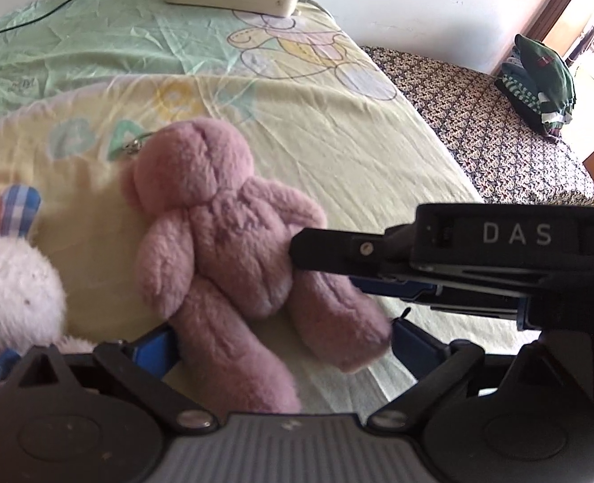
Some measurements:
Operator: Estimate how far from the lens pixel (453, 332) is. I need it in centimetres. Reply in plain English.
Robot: Looks like 18.9 cm.
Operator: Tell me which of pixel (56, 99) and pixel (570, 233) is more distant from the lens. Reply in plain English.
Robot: Pixel (56, 99).
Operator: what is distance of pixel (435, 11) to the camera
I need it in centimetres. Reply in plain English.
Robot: Approximately 62.3 cm.
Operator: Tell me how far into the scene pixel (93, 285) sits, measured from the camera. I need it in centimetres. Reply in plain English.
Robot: It's about 14.7 cm away.
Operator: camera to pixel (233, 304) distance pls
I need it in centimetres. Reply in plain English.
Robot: Roughly 13.4 cm from the viewpoint.
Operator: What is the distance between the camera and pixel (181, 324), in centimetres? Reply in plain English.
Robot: Its depth is about 12.4 cm.
